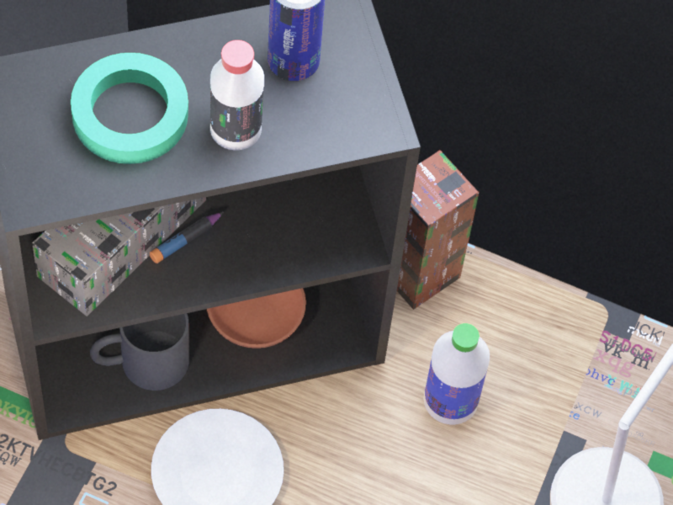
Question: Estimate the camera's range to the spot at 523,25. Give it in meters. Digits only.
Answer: 2.86

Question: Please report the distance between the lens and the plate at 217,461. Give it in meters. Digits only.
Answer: 2.56

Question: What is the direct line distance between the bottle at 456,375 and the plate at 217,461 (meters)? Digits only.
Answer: 0.30

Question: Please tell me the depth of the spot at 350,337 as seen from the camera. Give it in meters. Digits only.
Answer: 2.63

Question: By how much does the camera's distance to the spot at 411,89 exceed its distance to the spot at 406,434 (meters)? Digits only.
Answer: 0.50

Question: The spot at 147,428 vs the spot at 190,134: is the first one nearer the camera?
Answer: No.

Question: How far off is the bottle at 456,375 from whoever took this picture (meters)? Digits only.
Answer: 2.49

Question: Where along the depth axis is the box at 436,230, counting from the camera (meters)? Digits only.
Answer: 2.51

